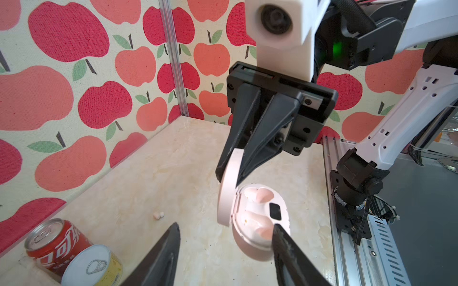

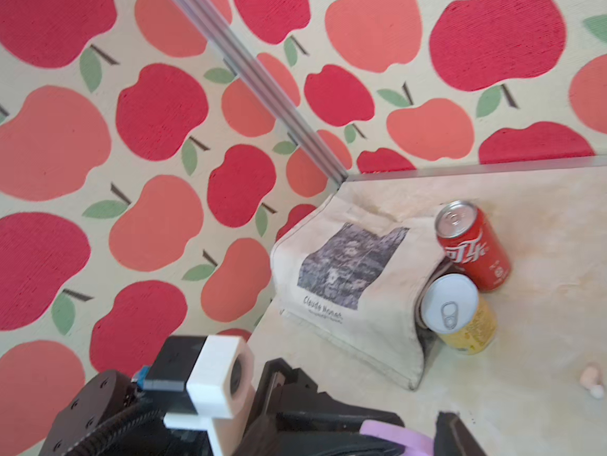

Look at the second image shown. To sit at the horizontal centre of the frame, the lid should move left.
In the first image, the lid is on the left.
